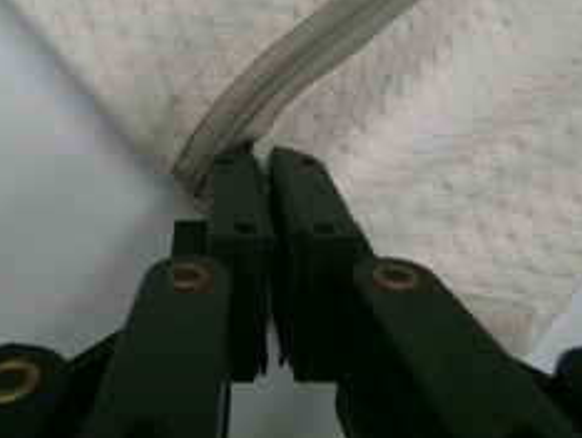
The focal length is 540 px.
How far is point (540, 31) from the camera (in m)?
0.138
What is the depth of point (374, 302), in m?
0.065
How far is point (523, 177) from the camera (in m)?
0.115
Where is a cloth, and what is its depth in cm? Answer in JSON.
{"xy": [503, 123], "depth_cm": 12.1}
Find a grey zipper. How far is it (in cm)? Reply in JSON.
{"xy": [309, 51], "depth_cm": 11.0}
